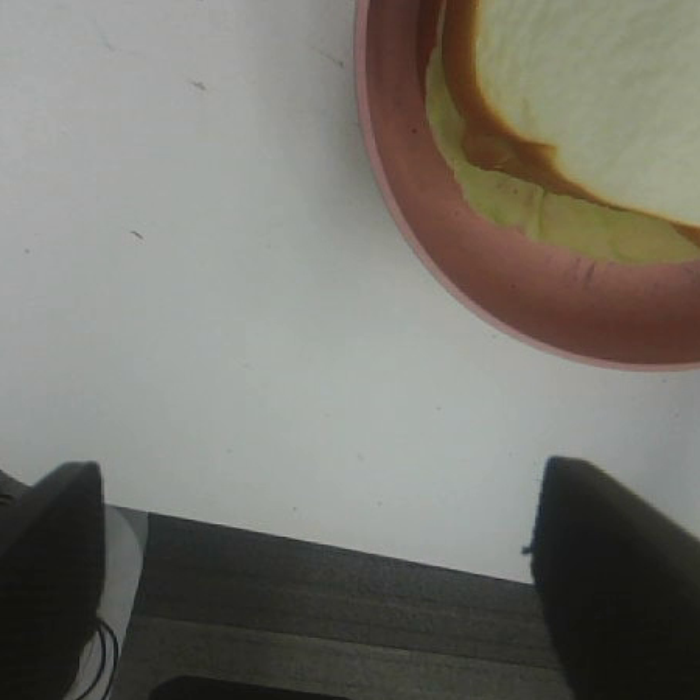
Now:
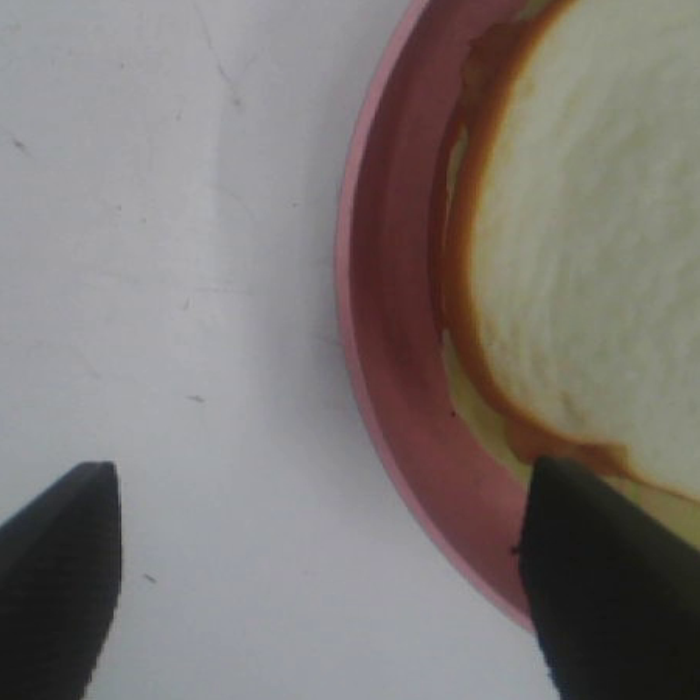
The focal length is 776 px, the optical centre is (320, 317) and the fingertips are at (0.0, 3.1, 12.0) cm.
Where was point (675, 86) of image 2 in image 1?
out of view
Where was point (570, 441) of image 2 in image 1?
[519, 138]
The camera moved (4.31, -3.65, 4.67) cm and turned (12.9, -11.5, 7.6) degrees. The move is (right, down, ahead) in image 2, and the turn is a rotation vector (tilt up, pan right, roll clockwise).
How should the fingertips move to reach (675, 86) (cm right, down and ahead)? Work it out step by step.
Same point in image 1: out of view, so can't triangulate
Depth ≈ 14.7 cm
Right of the camera = (x − centre x) × depth / focal length = (675 − 320) × 14.7 / 776 = 6.7 cm
Down from the camera = (y − centre y) × depth / focal length = (86 − 317) × 14.7 / 776 = -4.4 cm
From the fingertips = (right, down, depth) − fingertips = (6.7, -4.4, 14.7) − (0.0, 3.1, 12.0) = (6.7, -7.5, 2.7) cm
Is that point where the fingertips would close? no
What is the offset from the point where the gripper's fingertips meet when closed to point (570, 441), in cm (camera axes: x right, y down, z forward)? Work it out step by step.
Same point in image 1: (519, 138)
Lens distortion: small
Without the rotation = (519, 138) rotated by (-12.9, 11.5, -7.6) degrees = (672, 273)
Shift in y = 273 − 441 = -168 px
Pixels from centre = 273 − 317 = -44 px
Depth = (focal length × move down − pixels from centre × move ahead) / shift = (776 × (-3.65) − (-44) × 4.67) / (-168) = (-2832.4 − (-205.48)) / (-168) = -2626.92 / (-168) = 15.6 cm
Right of the camera = (x − centre x) × depth / focal length = (570 − 320) × 15.6 / 776 = 5.0 cm
Down from the camera = (y − centre y) × depth / focal length = (441 − 317) × 15.6 / 776 = 2.5 cm
From the fingertips = (right, down, depth) − fingertips = (5.0, 2.5, 15.6) − (0.0, 3.1, 12.0) = (5.0, -0.6, 3.6) cm
Is that point where the fingertips would close? no
